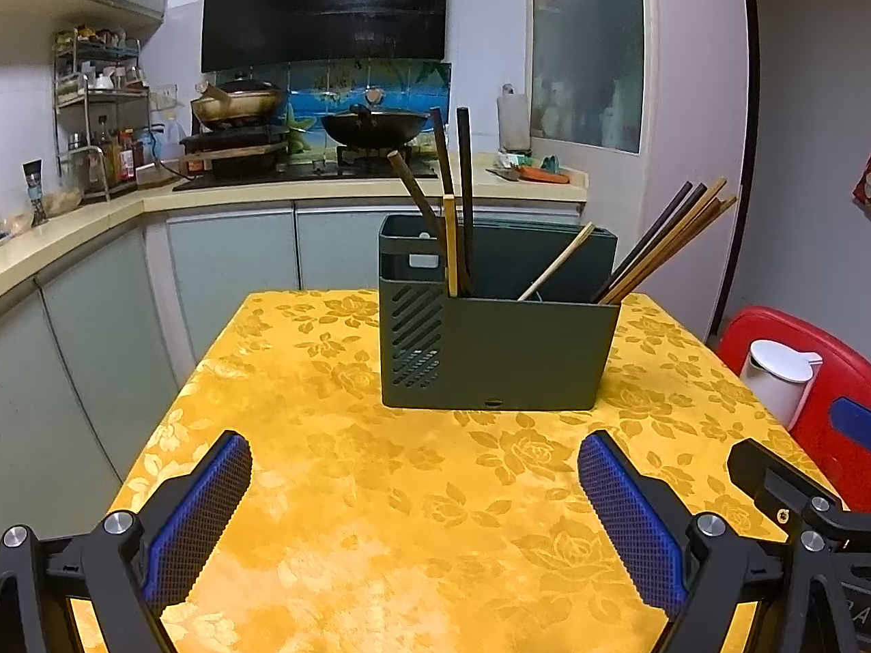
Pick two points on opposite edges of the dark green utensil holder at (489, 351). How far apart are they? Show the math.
Actual size ≈ 17.3 cm
Edges: (497, 409), (500, 221)
Size in the image = √((500 − 497)² + (409 − 221)²) = 188 px
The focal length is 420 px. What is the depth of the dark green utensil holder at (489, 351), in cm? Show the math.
Depth = focal length × actual size / size in the image = 420 × 17.3 / 188 = 38.6 cm
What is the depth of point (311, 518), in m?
0.269
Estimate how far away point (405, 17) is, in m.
1.128
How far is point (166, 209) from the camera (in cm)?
94.9
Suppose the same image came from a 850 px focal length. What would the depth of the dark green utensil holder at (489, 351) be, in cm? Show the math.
Depth = focal length × actual size / size in the image = 850 × 17.3 / 188 = 78.2 cm
